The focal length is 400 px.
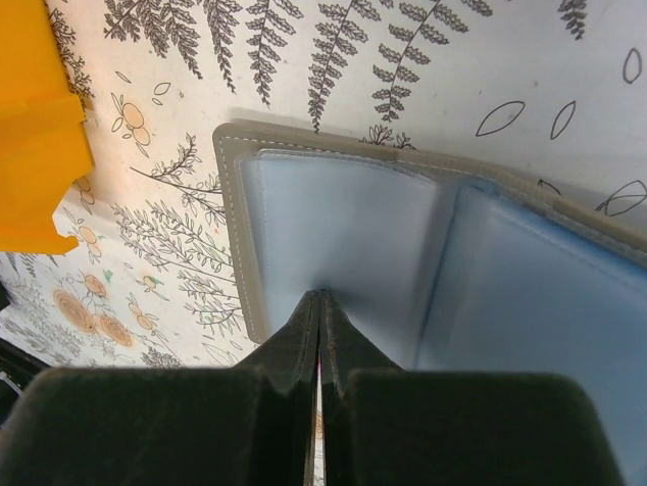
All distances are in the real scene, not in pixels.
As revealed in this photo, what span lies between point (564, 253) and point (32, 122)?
17.3cm

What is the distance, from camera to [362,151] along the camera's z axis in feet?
0.384

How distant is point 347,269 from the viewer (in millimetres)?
140

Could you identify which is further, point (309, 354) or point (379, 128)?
point (379, 128)

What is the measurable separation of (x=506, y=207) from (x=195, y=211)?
118 mm

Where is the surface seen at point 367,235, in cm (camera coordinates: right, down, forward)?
(1.4, -0.2, 12.9)

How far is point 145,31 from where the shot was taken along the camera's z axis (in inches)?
5.07

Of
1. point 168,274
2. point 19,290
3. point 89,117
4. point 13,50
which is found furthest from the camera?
point 19,290

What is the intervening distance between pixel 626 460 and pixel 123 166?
0.678ft

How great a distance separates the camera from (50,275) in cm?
26.6

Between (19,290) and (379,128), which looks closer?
(379,128)

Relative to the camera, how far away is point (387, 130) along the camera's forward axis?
0.363 feet

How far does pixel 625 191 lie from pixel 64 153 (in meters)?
0.190

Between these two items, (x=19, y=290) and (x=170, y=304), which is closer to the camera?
(x=170, y=304)

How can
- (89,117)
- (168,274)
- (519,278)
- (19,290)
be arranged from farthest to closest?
(19,290) → (168,274) → (89,117) → (519,278)

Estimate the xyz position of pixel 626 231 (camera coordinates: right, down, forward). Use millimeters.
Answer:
(74, -3, 96)

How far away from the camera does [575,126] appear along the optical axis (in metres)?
0.090

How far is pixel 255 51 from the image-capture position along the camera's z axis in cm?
11.6

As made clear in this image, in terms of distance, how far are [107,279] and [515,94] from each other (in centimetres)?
22.8

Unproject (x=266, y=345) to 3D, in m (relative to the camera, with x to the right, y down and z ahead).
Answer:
(-0.013, 0.024, 0.092)

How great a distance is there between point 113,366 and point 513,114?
32.0 centimetres

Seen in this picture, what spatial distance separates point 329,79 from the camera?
0.110 meters

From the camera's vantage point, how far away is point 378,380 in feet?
0.108
